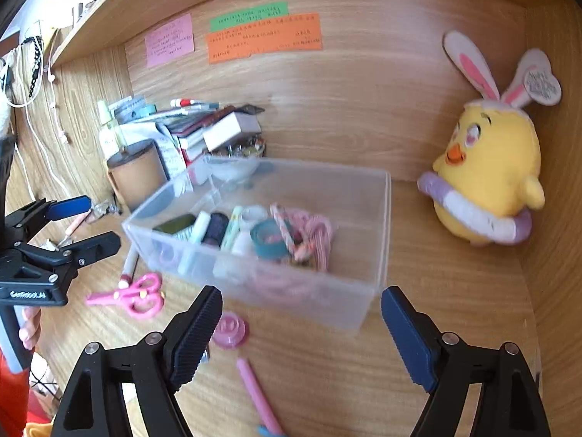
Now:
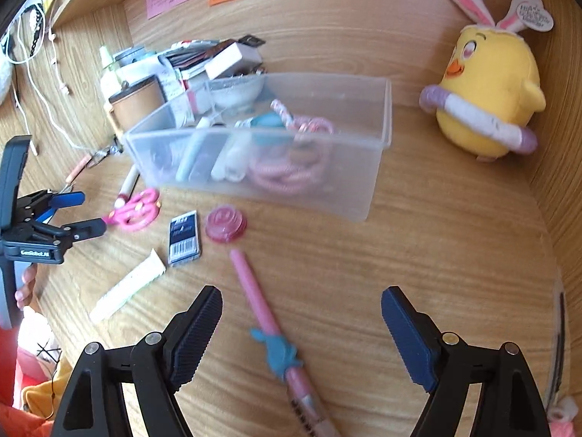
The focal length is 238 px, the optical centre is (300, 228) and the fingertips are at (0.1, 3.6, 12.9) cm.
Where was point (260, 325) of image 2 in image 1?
[265, 424]
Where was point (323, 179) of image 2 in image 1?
[319, 294]
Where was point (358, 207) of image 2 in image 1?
[352, 322]
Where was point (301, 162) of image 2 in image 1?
[298, 276]
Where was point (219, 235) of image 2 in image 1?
[225, 342]
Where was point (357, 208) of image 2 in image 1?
[350, 322]
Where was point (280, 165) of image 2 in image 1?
[279, 279]
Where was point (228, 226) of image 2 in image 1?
[233, 336]
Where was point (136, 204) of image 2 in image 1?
[140, 290]
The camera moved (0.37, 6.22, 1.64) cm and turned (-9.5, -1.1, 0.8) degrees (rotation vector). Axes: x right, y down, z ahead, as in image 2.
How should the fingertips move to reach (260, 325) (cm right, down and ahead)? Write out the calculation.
Same point in image 1: (265, 424)
Lens distortion: too large to triangulate
Depth by eye ≈ 13.7 cm
Right of the camera ≈ -2.5 cm
Down from the camera ≈ 6.0 cm
From the fingertips = (right, down, depth) - fingertips = (-2.5, 6.0, 13.7) - (0.1, 3.6, 12.9) = (-2.6, 2.4, 0.8) cm
Would closing now pinch that exact spot? no
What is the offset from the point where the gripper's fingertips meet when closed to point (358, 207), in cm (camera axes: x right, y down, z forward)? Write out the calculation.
Same point in image 1: (352, 322)
Lens distortion: too large to triangulate
Depth by eye ≈ 17.5 cm
Right of the camera = (x - centre x) * depth / focal length = (358 - 300) * 17.5 / 238 = 4.3 cm
Down from the camera = (y - centre y) * depth / focal length = (207 - 228) * 17.5 / 238 = -1.5 cm
From the fingertips = (right, down, depth) - fingertips = (4.3, -1.5, 17.5) - (0.1, 3.6, 12.9) = (4.2, -5.1, 4.6) cm
Would closing now pinch that exact spot? no
